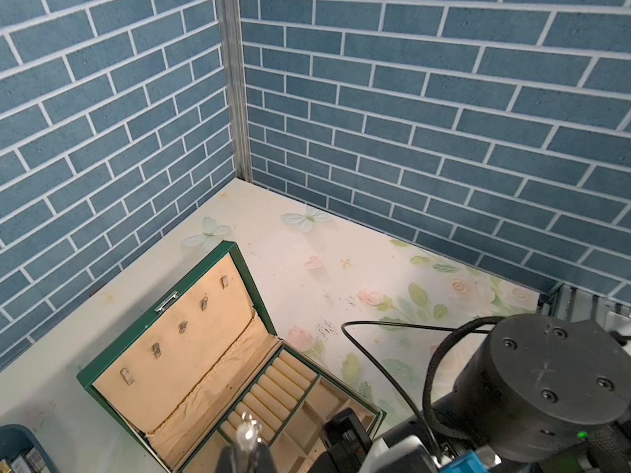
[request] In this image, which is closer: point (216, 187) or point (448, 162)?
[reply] point (448, 162)
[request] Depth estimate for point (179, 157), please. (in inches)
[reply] 28.1 inches
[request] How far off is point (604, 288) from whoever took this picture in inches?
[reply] 26.8 inches
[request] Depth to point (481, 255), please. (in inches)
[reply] 29.4 inches
